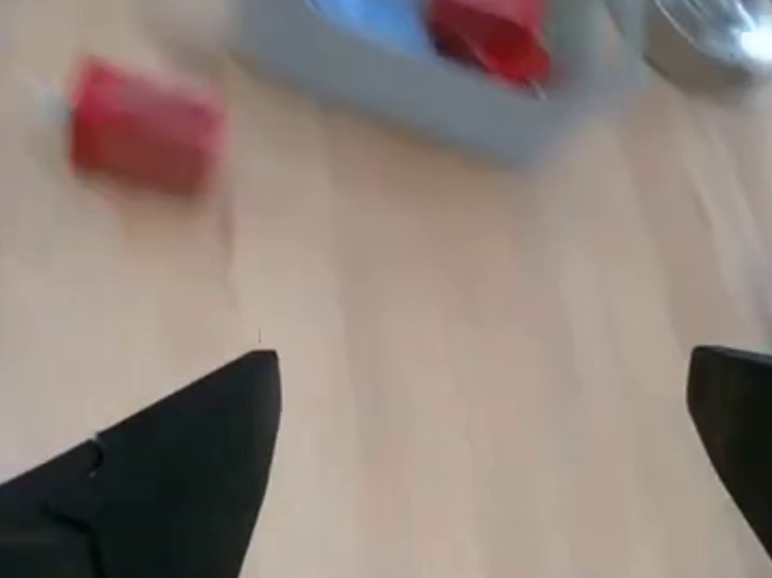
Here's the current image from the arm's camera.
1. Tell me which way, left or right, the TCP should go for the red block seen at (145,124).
left
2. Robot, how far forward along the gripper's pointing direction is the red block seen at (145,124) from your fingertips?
7.1 inches
